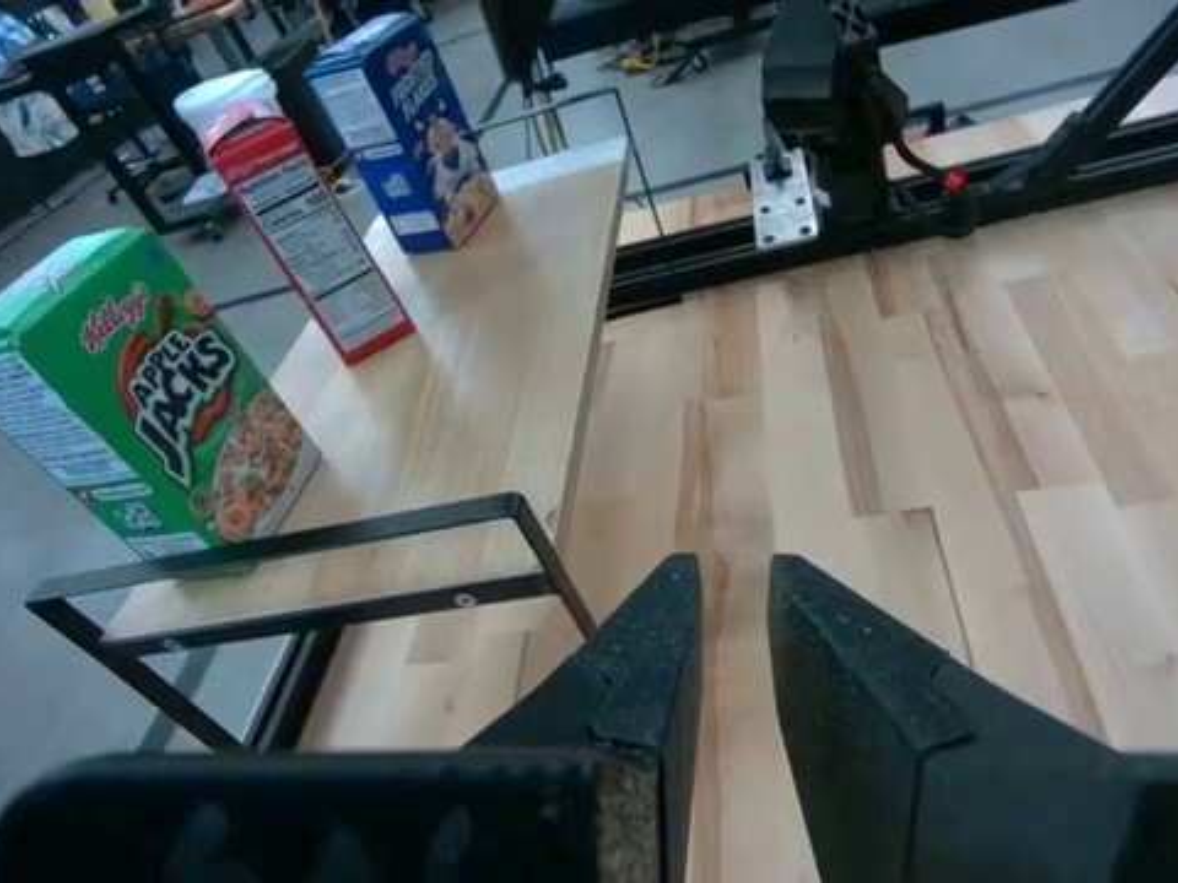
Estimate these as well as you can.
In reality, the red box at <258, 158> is 0.039 meters wide.
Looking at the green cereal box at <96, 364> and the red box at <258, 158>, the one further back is the red box.
